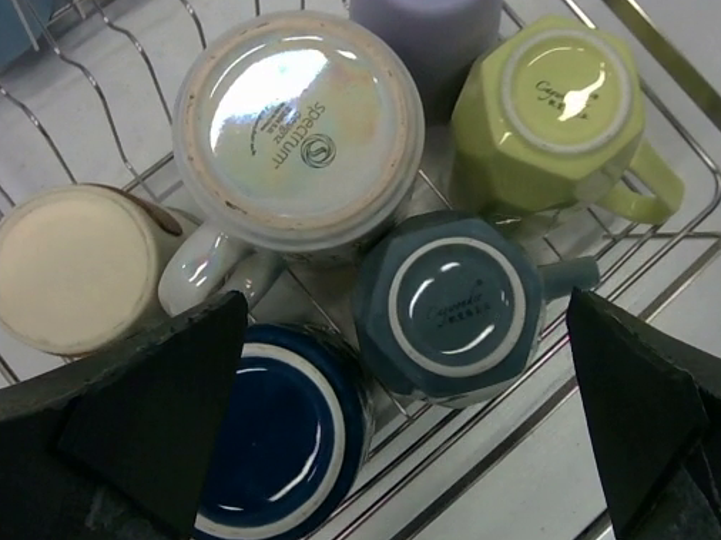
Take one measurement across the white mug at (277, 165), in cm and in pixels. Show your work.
Real size ≈ 7.9 cm
Edge pixels: (176, 157), (413, 177)
Apparent size = sqrt((413 - 176)^2 + (177 - 157)^2) = 238 px
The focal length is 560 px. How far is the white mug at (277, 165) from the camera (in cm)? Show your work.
Distance from the camera = focal length * real size / apparent size = 560 * 7.9 / 238 = 18.6 cm
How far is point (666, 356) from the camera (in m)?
0.094
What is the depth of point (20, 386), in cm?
8.4
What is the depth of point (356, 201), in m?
0.187
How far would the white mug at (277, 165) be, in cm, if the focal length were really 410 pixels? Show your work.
Distance from the camera = focal length * real size / apparent size = 410 * 7.9 / 238 = 13.6 cm
